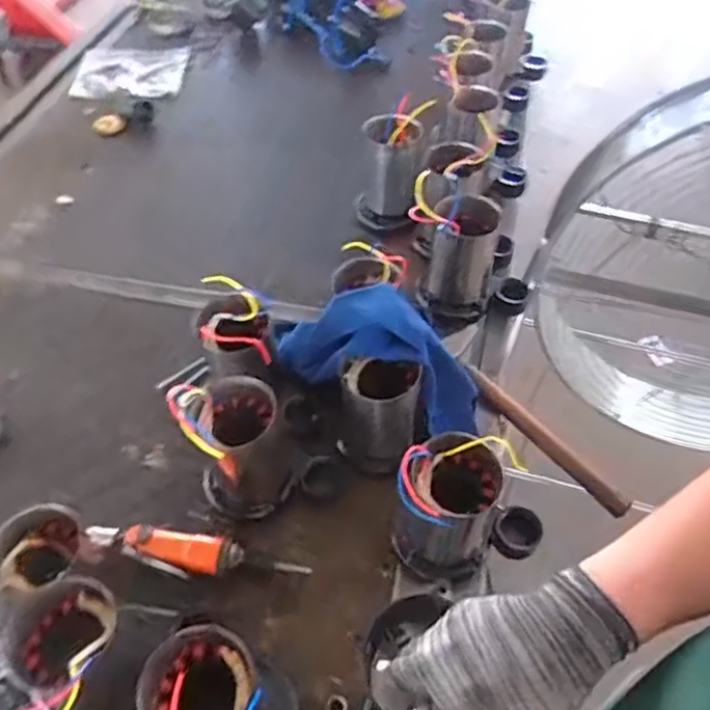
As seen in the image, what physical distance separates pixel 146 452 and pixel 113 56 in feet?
3.608

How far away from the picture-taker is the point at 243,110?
1.457 m

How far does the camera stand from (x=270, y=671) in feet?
2.152

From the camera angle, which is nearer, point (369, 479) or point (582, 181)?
point (369, 479)

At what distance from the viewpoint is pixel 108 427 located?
88.0 centimetres

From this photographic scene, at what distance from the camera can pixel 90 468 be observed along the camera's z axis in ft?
2.778

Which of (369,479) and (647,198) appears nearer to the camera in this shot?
(369,479)

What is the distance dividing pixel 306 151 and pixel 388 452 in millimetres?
892

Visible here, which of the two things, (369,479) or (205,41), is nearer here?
(369,479)

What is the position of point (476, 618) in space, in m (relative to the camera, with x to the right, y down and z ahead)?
(0.085, 0.182, 0.434)

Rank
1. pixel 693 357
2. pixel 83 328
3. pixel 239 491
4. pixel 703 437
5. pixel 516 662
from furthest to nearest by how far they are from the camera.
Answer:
pixel 693 357, pixel 703 437, pixel 83 328, pixel 239 491, pixel 516 662

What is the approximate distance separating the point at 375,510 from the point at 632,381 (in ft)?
3.017

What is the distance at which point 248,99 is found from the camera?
4.774ft

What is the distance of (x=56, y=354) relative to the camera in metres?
0.919

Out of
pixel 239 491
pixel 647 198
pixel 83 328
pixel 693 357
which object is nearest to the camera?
pixel 239 491

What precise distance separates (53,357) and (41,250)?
0.313 metres

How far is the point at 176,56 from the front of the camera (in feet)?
4.934

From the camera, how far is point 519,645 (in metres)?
0.404

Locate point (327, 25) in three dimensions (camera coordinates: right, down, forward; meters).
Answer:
(-0.065, -0.788, 1.521)

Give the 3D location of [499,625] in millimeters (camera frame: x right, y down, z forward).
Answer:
(98, 182, 422)

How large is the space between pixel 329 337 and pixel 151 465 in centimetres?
29.7

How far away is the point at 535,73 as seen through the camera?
1.397m

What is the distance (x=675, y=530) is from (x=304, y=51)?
1405 millimetres
